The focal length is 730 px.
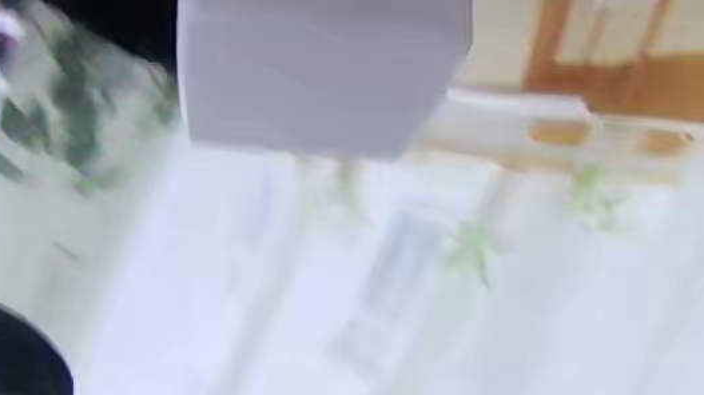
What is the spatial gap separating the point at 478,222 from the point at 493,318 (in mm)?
91

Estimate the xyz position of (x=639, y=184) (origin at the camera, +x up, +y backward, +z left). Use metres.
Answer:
(0.008, -0.516, -0.203)

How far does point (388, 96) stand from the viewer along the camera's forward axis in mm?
165

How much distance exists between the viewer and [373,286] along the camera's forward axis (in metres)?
0.673

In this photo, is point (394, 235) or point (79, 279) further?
point (79, 279)

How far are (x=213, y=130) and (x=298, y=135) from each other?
2.0 centimetres

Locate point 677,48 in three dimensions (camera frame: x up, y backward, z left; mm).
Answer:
(107, -548, -240)

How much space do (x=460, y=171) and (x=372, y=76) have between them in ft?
1.651

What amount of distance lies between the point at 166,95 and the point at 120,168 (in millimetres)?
124

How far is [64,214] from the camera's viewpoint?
1.132m

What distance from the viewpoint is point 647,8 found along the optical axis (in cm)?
58.8

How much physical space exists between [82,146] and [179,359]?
1.396 ft

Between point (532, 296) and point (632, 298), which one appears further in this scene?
point (532, 296)

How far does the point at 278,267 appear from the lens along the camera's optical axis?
30.85 inches

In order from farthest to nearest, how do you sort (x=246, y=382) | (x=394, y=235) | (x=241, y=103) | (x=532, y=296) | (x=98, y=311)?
1. (x=98, y=311)
2. (x=246, y=382)
3. (x=394, y=235)
4. (x=532, y=296)
5. (x=241, y=103)

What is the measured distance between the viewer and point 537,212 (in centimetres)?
56.9

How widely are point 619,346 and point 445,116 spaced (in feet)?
0.976

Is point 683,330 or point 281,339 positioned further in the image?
point 281,339

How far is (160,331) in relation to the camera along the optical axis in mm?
884

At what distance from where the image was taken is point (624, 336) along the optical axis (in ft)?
1.545

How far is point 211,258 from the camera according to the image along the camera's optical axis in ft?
2.855

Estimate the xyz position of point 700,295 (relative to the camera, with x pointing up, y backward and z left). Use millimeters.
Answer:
(-62, -449, -220)

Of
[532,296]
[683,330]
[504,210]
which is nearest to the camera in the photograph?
[683,330]
